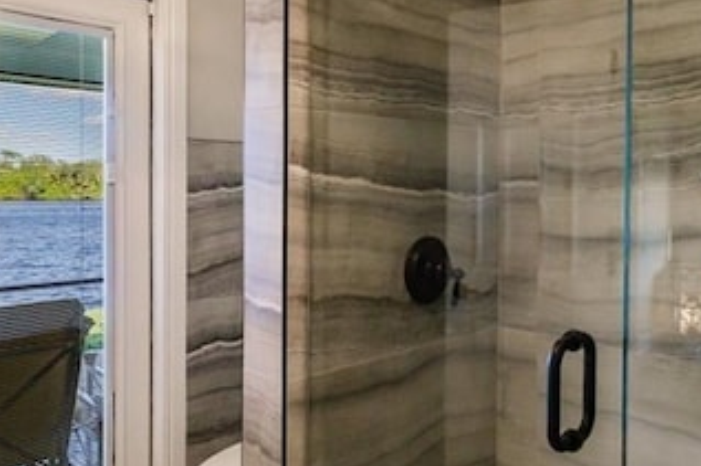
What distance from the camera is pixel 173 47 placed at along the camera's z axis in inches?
88.7

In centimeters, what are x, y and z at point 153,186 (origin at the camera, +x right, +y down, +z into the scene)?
(-68, -16, 228)

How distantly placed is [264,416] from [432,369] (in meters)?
0.51

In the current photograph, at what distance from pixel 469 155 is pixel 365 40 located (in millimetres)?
445

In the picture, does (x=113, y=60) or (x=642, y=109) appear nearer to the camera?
(x=642, y=109)

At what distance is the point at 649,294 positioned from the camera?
1.62 metres

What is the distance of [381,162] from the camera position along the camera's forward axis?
156 cm

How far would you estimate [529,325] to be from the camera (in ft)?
5.92

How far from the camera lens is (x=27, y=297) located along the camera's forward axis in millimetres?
2113

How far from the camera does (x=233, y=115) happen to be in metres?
2.43

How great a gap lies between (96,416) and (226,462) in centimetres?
49

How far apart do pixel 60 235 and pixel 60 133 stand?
1.07ft

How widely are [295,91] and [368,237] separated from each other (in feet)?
1.29

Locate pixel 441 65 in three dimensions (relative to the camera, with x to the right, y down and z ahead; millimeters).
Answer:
(236, -435, 1661)

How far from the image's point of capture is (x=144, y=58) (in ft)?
7.33

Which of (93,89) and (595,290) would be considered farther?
(93,89)

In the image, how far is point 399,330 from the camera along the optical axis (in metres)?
1.65

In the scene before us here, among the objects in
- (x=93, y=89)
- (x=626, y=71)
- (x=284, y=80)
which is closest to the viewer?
(x=284, y=80)

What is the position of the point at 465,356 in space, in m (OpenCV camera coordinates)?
(0.32, 0.34, 1.80)

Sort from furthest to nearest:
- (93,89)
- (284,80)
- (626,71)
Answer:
(93,89), (626,71), (284,80)

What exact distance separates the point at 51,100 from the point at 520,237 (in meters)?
1.51

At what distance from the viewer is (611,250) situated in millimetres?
1670

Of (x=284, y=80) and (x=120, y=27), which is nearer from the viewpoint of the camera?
(x=284, y=80)
